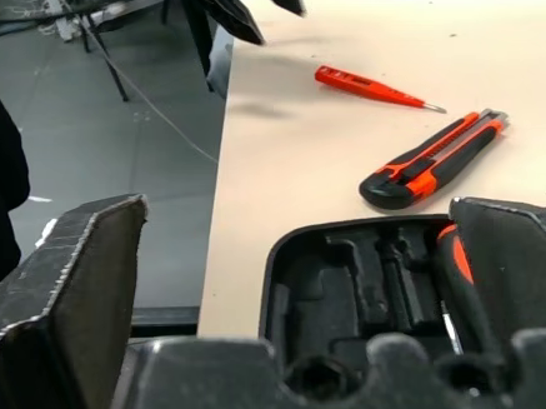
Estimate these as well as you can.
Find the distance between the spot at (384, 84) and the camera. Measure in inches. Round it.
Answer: 18in
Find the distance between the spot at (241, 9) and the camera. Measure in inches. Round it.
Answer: 16in
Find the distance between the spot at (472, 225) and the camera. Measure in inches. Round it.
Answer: 4in
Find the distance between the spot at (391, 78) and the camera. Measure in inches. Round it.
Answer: 18in
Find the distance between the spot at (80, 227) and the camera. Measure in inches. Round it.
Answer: 3in
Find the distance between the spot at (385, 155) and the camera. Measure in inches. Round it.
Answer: 15in
